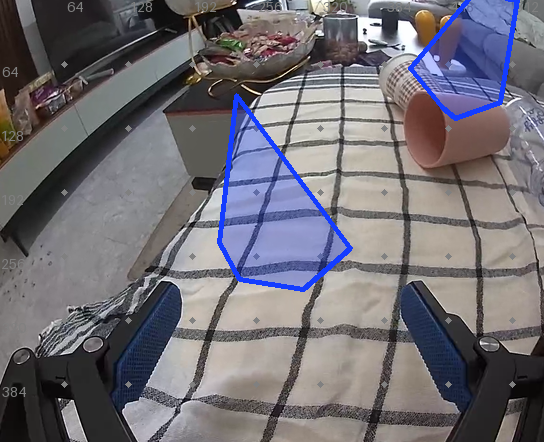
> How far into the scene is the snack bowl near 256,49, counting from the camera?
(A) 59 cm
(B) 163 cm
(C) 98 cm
(A)
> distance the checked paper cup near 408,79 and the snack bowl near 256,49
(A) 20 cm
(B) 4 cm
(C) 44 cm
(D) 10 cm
(C)
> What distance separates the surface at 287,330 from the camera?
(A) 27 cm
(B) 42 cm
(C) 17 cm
(C)
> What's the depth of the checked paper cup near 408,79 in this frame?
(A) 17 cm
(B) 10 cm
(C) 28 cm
(C)
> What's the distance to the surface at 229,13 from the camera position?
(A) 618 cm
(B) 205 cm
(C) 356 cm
(B)
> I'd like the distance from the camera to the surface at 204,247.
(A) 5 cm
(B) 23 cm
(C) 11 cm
(B)
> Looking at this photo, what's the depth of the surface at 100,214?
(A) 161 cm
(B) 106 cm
(B)
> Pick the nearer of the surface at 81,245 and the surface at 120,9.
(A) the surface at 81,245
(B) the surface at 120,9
(A)
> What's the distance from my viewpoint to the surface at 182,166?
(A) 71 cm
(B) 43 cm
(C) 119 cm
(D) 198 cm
(C)
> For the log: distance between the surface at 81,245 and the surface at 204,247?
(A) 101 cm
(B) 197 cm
(A)
